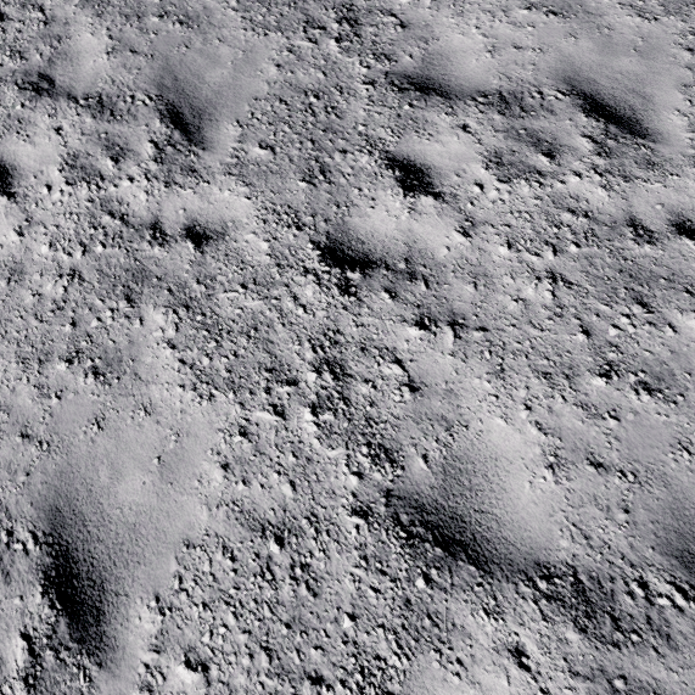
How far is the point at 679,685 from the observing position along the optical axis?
216 cm

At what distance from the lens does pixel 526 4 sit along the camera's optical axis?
14.2 ft

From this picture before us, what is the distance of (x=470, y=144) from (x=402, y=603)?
381 cm

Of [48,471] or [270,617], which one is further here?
[48,471]

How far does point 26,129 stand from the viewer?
400cm

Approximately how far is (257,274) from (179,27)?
135 inches

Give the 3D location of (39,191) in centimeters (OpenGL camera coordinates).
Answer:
(-306, 154, -376)

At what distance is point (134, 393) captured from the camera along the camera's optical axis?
9.92ft

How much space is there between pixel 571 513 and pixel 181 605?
256 centimetres

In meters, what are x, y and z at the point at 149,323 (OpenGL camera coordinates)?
(-1.69, 0.20, -3.24)

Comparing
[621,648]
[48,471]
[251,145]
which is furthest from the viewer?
[251,145]

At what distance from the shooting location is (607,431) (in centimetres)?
268

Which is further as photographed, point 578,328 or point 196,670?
point 578,328

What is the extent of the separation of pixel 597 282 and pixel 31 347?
15.3 ft

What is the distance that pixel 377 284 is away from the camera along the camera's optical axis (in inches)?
128

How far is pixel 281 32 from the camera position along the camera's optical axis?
4407 mm

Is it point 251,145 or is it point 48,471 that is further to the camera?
point 251,145

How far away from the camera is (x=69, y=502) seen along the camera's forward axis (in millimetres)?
2748

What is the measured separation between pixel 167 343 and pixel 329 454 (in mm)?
1616

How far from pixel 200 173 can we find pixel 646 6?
5.02 m

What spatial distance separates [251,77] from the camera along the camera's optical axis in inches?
163

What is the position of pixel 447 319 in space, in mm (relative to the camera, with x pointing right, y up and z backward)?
(778, 219, -3086)

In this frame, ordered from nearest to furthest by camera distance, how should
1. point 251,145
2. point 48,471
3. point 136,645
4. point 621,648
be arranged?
point 621,648 < point 136,645 < point 48,471 < point 251,145
